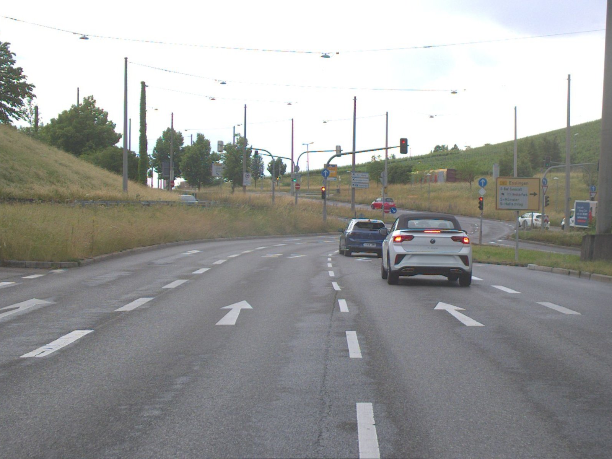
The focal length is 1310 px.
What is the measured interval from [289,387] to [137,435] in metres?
2.41

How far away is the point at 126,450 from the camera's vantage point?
8.05m

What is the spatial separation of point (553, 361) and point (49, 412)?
17.5 feet

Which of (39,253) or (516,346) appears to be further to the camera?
(39,253)

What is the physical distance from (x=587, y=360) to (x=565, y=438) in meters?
4.40

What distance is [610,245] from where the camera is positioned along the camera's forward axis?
38931 millimetres

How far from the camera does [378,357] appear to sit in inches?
514

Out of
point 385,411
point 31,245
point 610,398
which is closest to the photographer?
point 385,411

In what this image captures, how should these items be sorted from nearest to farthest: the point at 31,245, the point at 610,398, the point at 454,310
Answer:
the point at 610,398 < the point at 454,310 < the point at 31,245

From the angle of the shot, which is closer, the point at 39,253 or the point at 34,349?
the point at 34,349

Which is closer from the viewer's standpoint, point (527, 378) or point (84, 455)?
point (84, 455)

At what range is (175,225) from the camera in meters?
52.7

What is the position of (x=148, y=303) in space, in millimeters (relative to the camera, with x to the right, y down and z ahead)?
(-2434, 1127, 20235)

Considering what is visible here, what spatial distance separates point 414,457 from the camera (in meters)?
7.78

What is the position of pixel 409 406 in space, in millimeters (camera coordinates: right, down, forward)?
(772, 1302, 9730)

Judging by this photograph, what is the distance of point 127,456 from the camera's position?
779 centimetres

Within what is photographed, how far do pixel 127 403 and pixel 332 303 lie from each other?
10567mm

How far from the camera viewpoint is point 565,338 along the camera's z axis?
14995 millimetres

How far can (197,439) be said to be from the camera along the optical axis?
840 cm

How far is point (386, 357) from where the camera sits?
508 inches

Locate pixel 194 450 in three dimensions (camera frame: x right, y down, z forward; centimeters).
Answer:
(-68, 133, 797)

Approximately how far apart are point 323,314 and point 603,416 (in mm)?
9082

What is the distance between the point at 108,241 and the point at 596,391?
2858 cm
